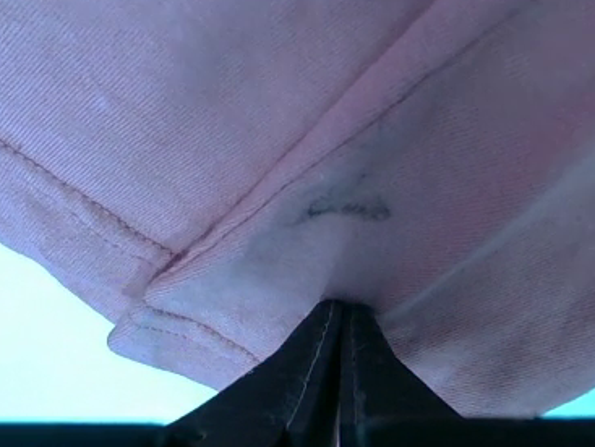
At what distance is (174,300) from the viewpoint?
0.480ft

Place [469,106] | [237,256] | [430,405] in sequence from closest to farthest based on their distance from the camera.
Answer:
[430,405], [469,106], [237,256]

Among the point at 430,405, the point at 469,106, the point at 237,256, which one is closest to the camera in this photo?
the point at 430,405

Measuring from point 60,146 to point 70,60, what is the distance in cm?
1.9

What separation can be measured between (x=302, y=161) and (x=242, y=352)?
0.059m

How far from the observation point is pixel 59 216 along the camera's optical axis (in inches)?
5.62

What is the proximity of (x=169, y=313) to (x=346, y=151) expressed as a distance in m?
0.063

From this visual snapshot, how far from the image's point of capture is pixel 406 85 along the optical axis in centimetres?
10.6

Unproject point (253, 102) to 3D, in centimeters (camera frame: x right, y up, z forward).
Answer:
(-0.8, 2.2, 11.9)

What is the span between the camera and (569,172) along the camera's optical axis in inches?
4.18

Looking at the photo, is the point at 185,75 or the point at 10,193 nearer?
the point at 185,75

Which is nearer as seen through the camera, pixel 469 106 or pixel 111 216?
pixel 469 106

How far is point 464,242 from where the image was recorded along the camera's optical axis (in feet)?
0.386

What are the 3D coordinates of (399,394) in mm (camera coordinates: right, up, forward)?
(15, -24, 89)

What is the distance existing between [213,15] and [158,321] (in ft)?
0.246

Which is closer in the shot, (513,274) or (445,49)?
(445,49)

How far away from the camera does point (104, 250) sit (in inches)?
5.69

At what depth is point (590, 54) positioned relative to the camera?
9.7 cm

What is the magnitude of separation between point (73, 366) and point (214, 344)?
0.067 m

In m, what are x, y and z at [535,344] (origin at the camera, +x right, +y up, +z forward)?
(0.050, -0.025, 0.128)

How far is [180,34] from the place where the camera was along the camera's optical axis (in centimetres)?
11.6

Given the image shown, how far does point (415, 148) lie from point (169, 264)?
0.206 feet

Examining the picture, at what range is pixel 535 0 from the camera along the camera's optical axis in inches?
3.74
